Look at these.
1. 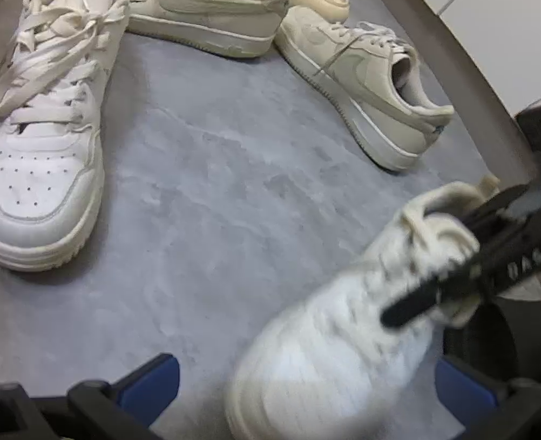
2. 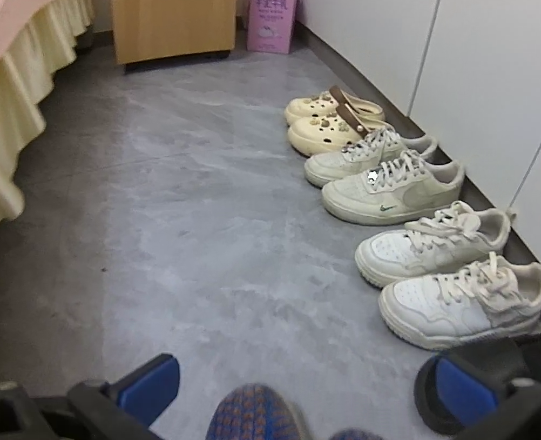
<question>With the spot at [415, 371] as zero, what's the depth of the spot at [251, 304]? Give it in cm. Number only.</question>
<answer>7.3</answer>
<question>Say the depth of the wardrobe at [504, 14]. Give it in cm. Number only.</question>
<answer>51.6</answer>
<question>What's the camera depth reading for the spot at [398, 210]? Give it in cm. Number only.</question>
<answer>62.6</answer>
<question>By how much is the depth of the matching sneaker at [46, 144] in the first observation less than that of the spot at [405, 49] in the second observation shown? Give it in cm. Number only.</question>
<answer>58.8</answer>
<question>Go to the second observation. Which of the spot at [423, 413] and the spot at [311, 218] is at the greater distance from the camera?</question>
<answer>spot at [311, 218]</answer>
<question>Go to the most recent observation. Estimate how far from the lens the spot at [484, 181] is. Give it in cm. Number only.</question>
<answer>64.3</answer>
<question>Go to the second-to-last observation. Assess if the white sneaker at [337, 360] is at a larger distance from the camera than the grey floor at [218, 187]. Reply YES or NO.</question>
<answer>NO.</answer>
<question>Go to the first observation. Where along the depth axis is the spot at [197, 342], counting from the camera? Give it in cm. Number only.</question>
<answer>26.9</answer>
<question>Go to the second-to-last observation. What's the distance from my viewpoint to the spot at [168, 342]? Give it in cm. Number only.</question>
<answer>26.1</answer>
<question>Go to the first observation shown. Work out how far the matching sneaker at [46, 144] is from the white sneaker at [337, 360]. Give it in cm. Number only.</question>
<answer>21.6</answer>
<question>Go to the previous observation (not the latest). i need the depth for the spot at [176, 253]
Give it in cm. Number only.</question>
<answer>29.7</answer>
